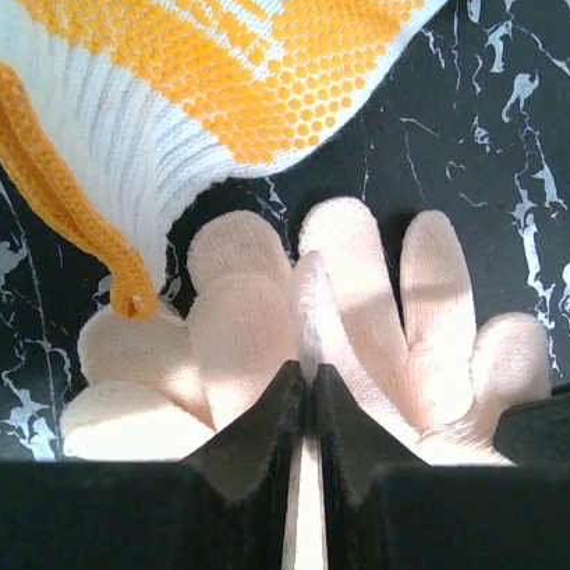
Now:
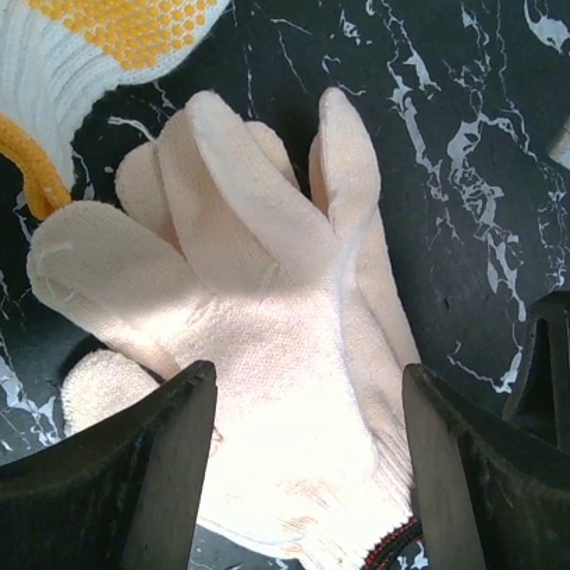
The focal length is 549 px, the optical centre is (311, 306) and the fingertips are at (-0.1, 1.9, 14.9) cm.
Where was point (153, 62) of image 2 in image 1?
[270, 157]
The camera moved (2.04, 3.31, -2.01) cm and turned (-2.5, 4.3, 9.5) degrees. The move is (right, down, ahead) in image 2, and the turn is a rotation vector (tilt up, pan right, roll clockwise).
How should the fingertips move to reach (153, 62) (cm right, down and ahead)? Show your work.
Match in image 1: (270, 157)
Lens distortion: small
With the camera's turn undone = (270, 157) rotated by (2.5, -4.3, -9.5) degrees = (201, 142)
Disparity in y = 142 - 62 = 80 px
Pixels from centre = 142 - 306 = -164 px
Depth = (focal length * move down - pixels from centre * move ahead) / disparity = (549 * 3.31 - (-164) * (-2.01)) / 80 = (1817.19 - 329.64) / 80 = 1487.55 / 80 = 18.6 cm
Right of the camera = (x - centre x) * depth / focal length = (153 - 311) * 18.6 / 549 = -5.4 cm
Down from the camera = (y - centre y) * depth / focal length = (62 - 306) * 18.6 / 549 = -8.3 cm
Offset = (right, down, depth) - fingertips = (-5.4, -8.3, 18.6) - (-0.1, 1.9, 14.9) = (-5.3, -10.2, 3.7) cm
Between the fingers? no
